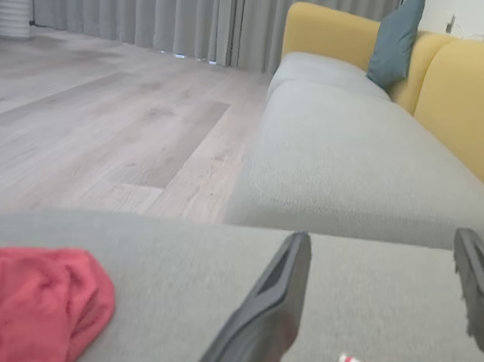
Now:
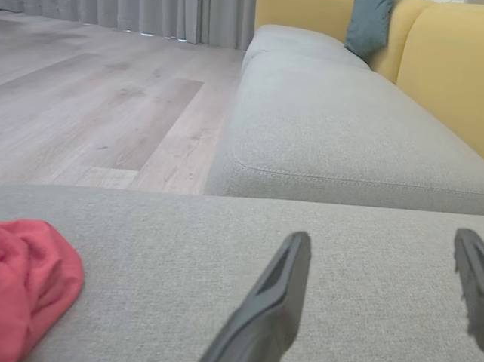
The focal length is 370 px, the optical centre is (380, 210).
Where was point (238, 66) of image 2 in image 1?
[264, 92]
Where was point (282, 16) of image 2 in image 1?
[308, 45]
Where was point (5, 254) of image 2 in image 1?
[51, 281]
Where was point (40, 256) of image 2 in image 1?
[80, 284]
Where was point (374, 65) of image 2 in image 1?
[393, 96]
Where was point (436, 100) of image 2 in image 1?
[452, 134]
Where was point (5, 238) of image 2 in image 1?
[52, 268]
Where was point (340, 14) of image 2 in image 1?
[363, 45]
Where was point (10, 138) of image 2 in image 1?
[46, 151]
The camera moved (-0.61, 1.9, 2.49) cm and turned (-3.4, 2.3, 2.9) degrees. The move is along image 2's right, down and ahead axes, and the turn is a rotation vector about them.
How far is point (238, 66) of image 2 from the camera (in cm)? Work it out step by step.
Match in image 1: (264, 92)
Lens distortion: small
Corrected for the turn = (264, 92) rotated by (3.4, -2.3, -2.9) degrees = (238, 72)
Shift in y = 72 - 66 = 6 px, too small to triangulate
Depth ~ 267.7 cm
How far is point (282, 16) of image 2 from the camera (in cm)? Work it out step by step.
Match in image 1: (308, 45)
Lens distortion: small
Corrected for the turn = (308, 45) rotated by (3.4, -2.3, -2.9) degrees = (281, 21)
Shift in y = 21 - 16 = 5 px, too small to triangulate
Depth ~ 251.3 cm
